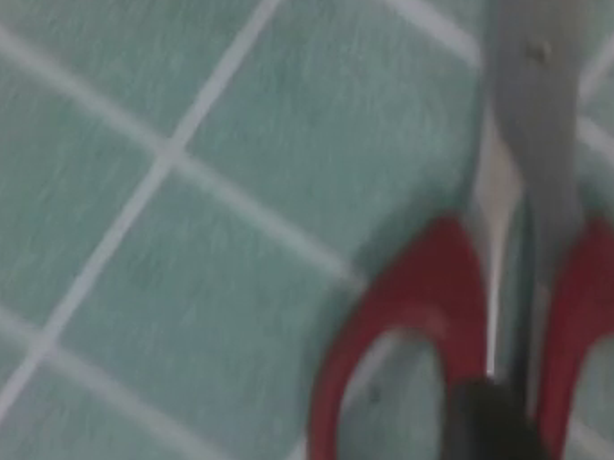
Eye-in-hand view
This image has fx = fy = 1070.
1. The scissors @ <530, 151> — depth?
0.173 metres.
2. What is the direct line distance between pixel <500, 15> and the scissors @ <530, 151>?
0.022 metres.
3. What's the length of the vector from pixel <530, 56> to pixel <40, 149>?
0.078 metres.
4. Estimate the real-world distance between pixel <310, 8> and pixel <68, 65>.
0.039 metres.
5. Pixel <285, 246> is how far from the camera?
0.176 metres.
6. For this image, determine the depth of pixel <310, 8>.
0.168 metres.
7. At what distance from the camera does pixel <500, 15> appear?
0.168 metres.
